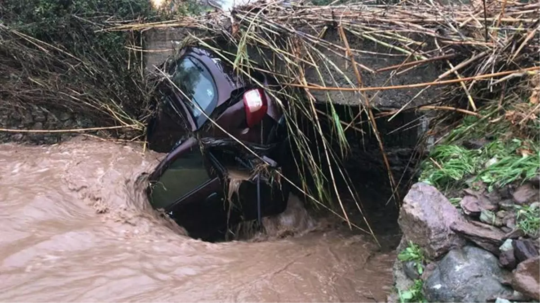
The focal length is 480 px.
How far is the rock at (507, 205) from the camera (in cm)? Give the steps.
Edges: (498, 205), (515, 205)
Physical size ≈ 9.3 cm
Apparent size = 515 - 498 = 17 px
Distance from the camera = focal length * physical size / apparent size = 480 * 9.3 / 17 = 262.6 cm
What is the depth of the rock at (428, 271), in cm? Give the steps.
Edges: (435, 261), (422, 280)
Physical size ≈ 12.3 cm
Apparent size = sqrt((435 - 422)^2 + (280 - 261)^2) = 23 px
Distance from the camera = focal length * physical size / apparent size = 480 * 12.3 / 23 = 256.7 cm
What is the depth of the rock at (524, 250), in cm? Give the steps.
Edges: (513, 252), (539, 252)
Physical size ≈ 12.5 cm
Apparent size = 539 - 513 = 26 px
Distance from the camera = focal length * physical size / apparent size = 480 * 12.5 / 26 = 230.8 cm
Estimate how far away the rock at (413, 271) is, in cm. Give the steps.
Edges: (412, 261), (412, 279)
Physical size ≈ 10.7 cm
Apparent size = 279 - 261 = 18 px
Distance from the camera = focal length * physical size / apparent size = 480 * 10.7 / 18 = 285.3 cm
